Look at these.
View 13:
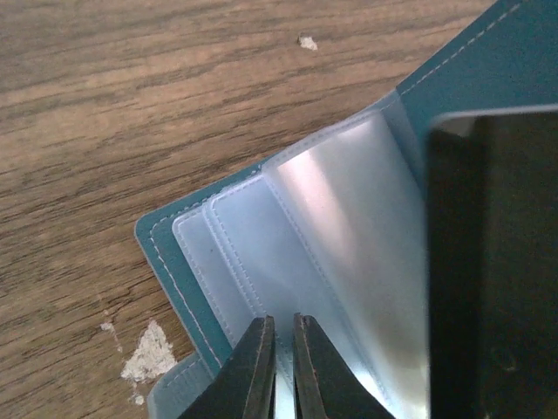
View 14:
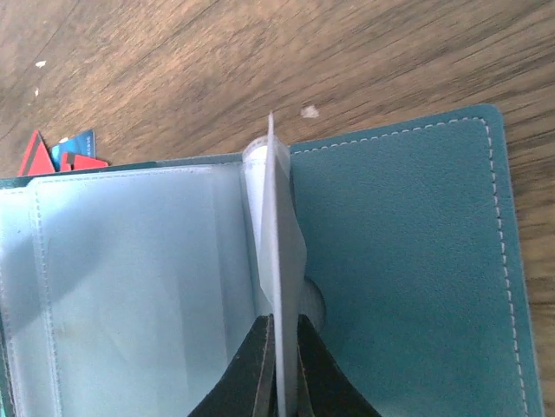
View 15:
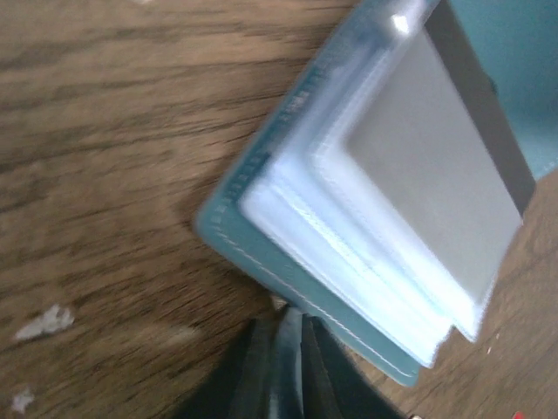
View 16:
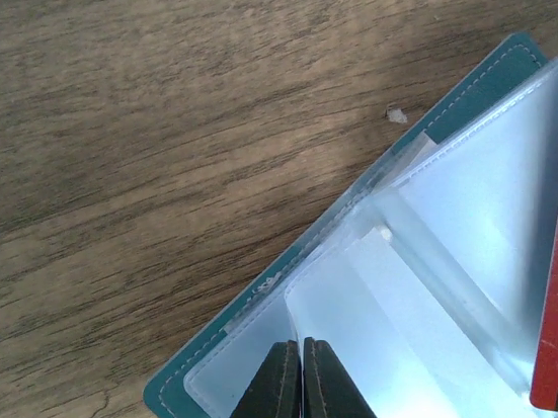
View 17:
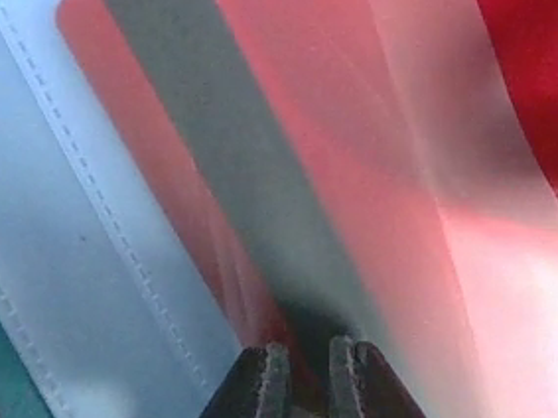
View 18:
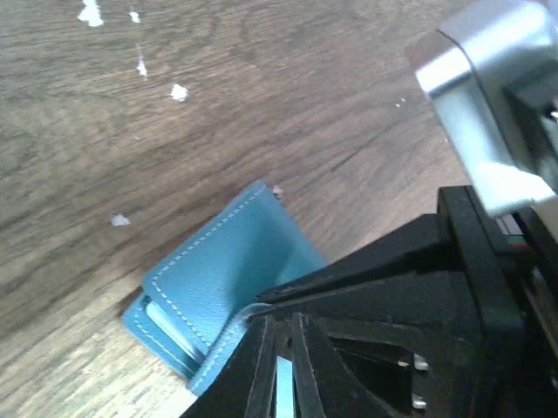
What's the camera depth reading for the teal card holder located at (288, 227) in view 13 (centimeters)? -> 9
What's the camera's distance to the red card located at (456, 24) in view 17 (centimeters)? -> 9
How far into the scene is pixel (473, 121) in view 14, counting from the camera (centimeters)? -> 9
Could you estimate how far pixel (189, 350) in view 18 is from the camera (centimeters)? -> 14
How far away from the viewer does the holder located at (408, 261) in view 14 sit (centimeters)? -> 10
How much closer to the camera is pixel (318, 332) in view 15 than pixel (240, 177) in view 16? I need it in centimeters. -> 4
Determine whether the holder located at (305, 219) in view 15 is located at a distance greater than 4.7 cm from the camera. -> yes
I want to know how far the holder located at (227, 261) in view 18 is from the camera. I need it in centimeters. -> 14
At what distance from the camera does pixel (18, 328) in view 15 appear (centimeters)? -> 7
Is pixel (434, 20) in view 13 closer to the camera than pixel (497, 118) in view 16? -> no
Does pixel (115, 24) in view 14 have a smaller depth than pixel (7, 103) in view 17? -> no
